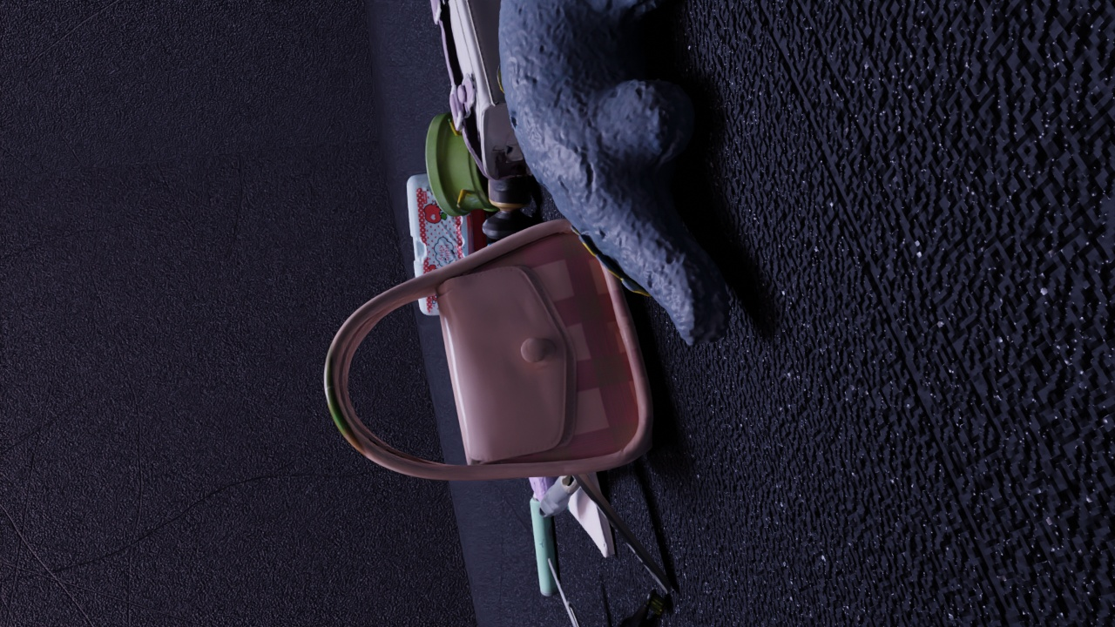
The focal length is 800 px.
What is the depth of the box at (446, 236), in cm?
109.6
